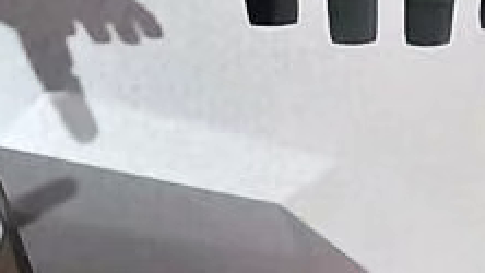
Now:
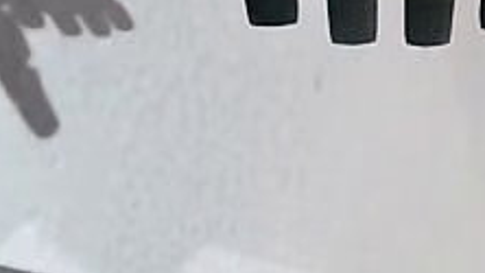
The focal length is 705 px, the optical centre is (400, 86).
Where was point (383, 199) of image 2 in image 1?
[393, 84]
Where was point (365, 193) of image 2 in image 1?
[374, 78]
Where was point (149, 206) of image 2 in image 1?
[152, 91]
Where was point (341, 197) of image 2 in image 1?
[349, 82]
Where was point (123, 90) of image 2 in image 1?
out of view
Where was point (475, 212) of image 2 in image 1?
out of view
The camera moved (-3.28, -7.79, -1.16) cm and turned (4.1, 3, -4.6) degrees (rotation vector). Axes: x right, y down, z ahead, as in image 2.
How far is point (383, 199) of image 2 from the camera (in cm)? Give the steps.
Same point in image 1: (393, 84)
Lens distortion: small
With the camera's turn undone = (393, 84) rotated by (-4.1, -3, 4.6) degrees = (354, 132)
Disparity in y = 132 - 199 = -67 px
Pixels from centre = 132 - 86 = 46 px
Depth = (focal length · move down - pixels from centre · move ahead) / disparity = (705 · (-7.79) - 46 · (-1.16)) / (-67) = (-5491.95 - (-53.36)) / (-67) = -5438.59 / (-67) = 81.2 cm
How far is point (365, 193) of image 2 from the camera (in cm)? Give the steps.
Same point in image 1: (374, 78)
Lens distortion: small
With the camera's turn undone = (374, 78) rotated by (-4.1, -3, 4.6) degrees = (336, 125)
Disparity in y = 125 - 193 = -68 px
Pixels from centre = 125 - 86 = 39 px
Depth = (focal length · move down - pixels from centre · move ahead) / disparity = (705 · (-7.79) - 39 · (-1.16)) / (-68) = (-5491.95 - (-45.24)) / (-68) = -5446.71 / (-68) = 80.1 cm
